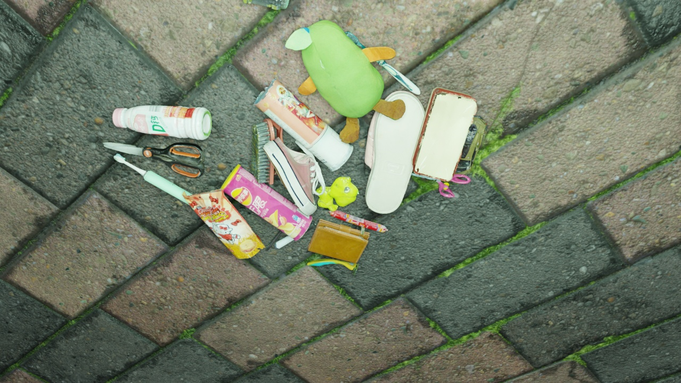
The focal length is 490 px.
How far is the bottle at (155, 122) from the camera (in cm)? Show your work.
Edge pixels: (112, 118), (212, 124)
True size across the line of sight ≈ 21.0 cm
Size in the image = √((212 - 112)² + (124 - 118)²) = 100 px
Distance from the camera = focal length · true size / size in the image = 490 · 21.0 / 100 = 102.9 cm
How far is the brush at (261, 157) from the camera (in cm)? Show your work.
Edge pixels: (268, 118), (266, 182)
True size across the line of sight ≈ 13.9 cm
Size in the image = √((268 - 266)² + (182 - 118)²) = 64 px
Distance from the camera = focal length · true size / size in the image = 490 · 13.9 / 64 = 106.4 cm
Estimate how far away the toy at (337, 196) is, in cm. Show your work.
Edge pixels: (319, 206), (353, 184)
True size across the line of sight ≈ 9.5 cm
Size in the image = √((353 - 319)² + (206 - 184)²) = 40 px
Distance from the camera = focal length · true size / size in the image = 490 · 9.5 / 40 = 116.4 cm
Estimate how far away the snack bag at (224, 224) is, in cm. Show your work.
Edge pixels: (200, 193), (251, 257)
True size across the line of sight ≈ 19.2 cm
Size in the image = √((251 - 200)² + (257 - 193)²) = 82 px
Distance from the camera = focal length · true size / size in the image = 490 · 19.2 / 82 = 114.7 cm
